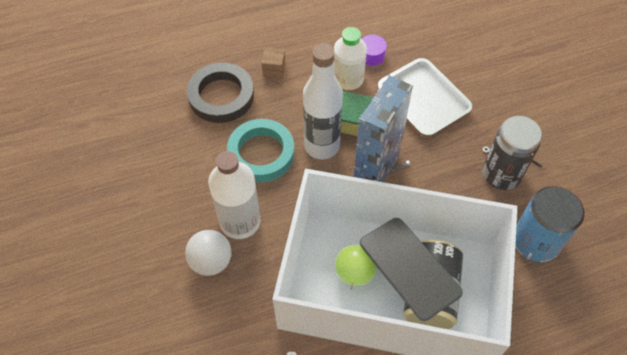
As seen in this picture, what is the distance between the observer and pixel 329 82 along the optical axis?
94.1 centimetres

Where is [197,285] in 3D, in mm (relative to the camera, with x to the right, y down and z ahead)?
(-173, 160, 973)

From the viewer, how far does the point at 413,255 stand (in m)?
0.911

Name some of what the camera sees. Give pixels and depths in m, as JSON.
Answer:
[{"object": "bottle", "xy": [234, 196], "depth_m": 0.903}, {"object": "cylinder", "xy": [374, 49], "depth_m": 1.171}]

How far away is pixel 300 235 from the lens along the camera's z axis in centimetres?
97.5

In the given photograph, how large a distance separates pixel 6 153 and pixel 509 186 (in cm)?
83.0

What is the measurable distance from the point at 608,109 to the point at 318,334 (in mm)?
647

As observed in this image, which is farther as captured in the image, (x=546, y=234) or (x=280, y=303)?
(x=546, y=234)

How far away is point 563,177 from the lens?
1.067m

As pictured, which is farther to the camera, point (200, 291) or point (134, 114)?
point (134, 114)

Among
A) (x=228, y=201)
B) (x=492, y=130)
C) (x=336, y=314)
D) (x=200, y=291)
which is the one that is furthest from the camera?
(x=492, y=130)

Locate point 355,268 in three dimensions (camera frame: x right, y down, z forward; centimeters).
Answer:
(5.9, 12.9, 92.3)

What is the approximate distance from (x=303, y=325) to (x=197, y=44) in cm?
58.7

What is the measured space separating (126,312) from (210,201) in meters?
0.214

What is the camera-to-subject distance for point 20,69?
3.893 feet

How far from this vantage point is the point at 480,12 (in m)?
1.258

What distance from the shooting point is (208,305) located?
0.957 metres

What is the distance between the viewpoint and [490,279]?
3.194ft
